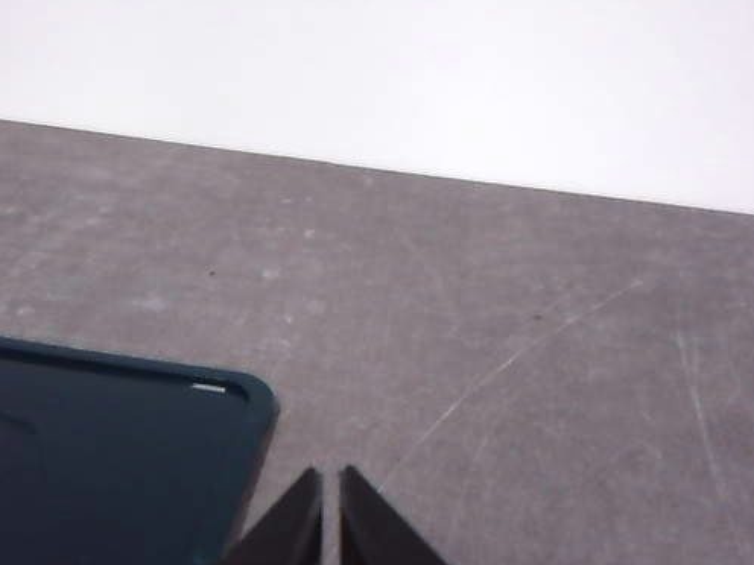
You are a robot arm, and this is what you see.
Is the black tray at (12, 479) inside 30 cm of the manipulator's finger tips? yes
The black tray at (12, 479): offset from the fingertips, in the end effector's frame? 13.3 cm left, then 9.5 cm down, then 14.3 cm forward
